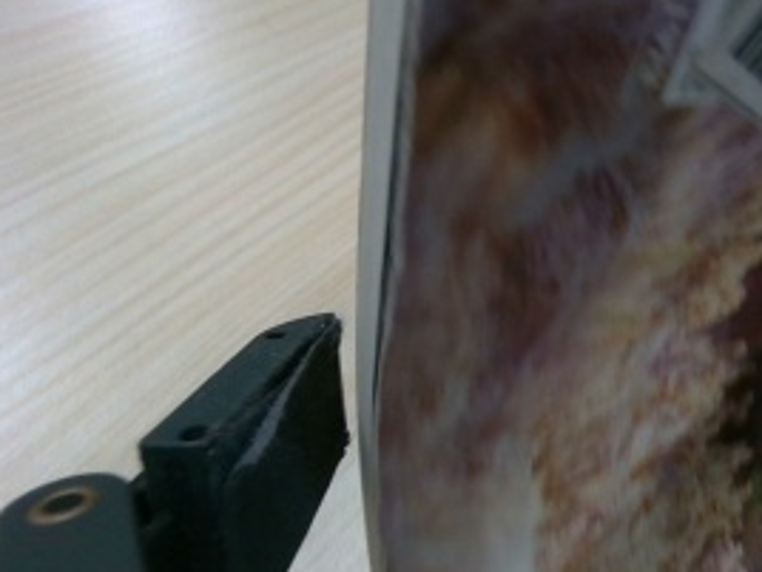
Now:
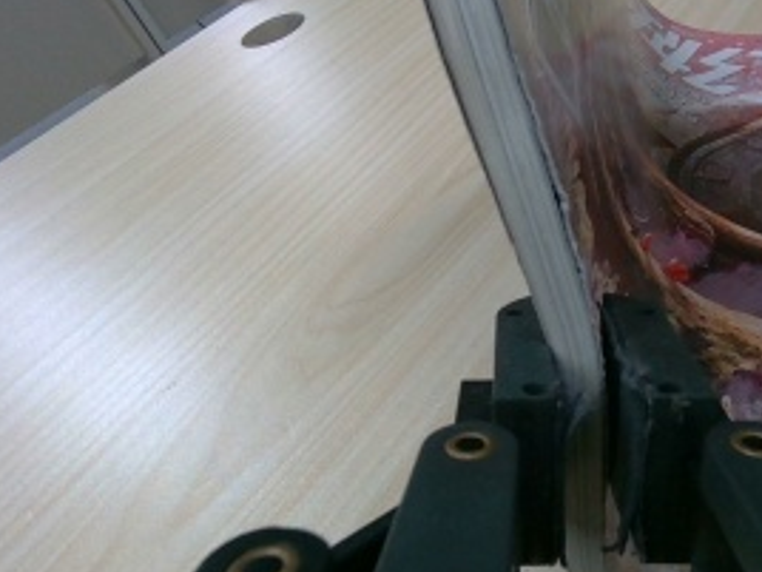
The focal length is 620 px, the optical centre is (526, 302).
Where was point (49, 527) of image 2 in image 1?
out of view
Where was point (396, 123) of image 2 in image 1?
[349, 133]
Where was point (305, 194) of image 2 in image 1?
[202, 203]
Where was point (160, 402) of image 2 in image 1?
out of view
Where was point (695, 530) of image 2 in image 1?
on the gripper
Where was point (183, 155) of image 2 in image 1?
[1, 86]
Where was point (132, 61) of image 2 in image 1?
out of view
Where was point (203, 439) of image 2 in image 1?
out of view
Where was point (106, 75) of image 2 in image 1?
out of view
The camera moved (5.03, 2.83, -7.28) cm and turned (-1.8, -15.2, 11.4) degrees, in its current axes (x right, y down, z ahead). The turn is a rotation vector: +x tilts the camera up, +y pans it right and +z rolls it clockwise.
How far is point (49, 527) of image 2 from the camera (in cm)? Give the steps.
Match in image 1: out of view, so can't triangulate
Depth ≈ 19.6 cm
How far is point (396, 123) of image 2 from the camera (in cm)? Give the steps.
Match in image 1: (349, 133)
Lens distortion: small
Corrected for the turn = (349, 133) rotated by (1.8, 15.2, -11.4) degrees = (486, 141)
Disparity in x = 486 - 396 = 90 px
Pixels from centre = 486 - 526 = -40 px
Depth = (focal length * move right - pixels from centre * move ahead) / disparity = (620 * 5.03 - (-40) * (-7.28)) / 90 = (3118.6 - 291.2) / 90 = 2827.4 / 90 = 31.4 cm
